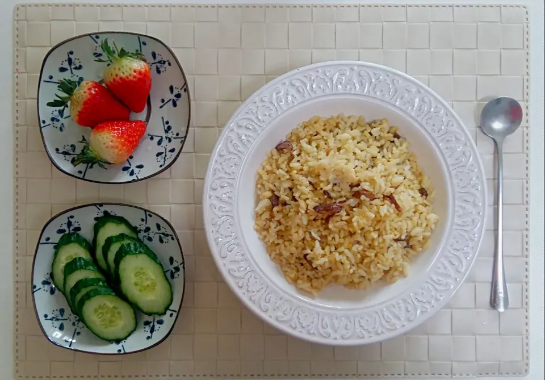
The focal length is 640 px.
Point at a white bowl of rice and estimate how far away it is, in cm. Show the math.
Position in the image: (344, 203)
Edge pixels: (298, 337), (389, 69)
Span in the image = sqrt((389 - 298)^2 + (337 - 69)^2) = 283 px
Actual span ≈ 23.6 cm
Depth = focal length * actual span / span in the image = 640 * 23.6 / 283 = 53.4 cm
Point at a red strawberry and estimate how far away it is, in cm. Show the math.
Position in the image: (89, 103)
Edge pixels: (57, 95), (129, 115)
Span in the image = sqrt((129 - 57)^2 + (115 - 95)^2) = 75 px
Actual span ≈ 6.4 cm
Depth = focal length * actual span / span in the image = 640 * 6.4 / 75 = 54.6 cm
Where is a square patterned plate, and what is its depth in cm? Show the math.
Position in the image: (154, 113)
Edge pixels: (38, 82), (187, 132)
Span in the image = sqrt((187 - 38)^2 + (132 - 82)^2) = 157 px
Actual span ≈ 13.9 cm
Depth = focal length * actual span / span in the image = 640 * 13.9 / 157 = 56.7 cm
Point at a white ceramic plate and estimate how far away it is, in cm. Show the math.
Position in the image: (432, 157)
Edge pixels: (301, 336), (389, 68)
Span in the image = sqrt((389 - 301)^2 + (336 - 68)^2) = 282 px
Actual span ≈ 23.5 cm
Depth = focal length * actual span / span in the image = 640 * 23.5 / 282 = 53.3 cm
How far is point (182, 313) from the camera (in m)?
0.576
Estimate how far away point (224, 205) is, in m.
0.527
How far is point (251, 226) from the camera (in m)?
0.547
